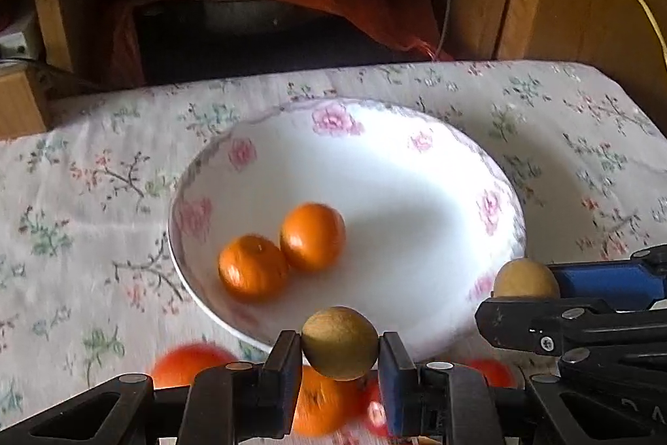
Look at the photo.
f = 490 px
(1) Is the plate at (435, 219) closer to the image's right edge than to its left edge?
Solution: Yes
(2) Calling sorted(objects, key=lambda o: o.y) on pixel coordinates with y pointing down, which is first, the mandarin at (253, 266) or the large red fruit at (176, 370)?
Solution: The mandarin
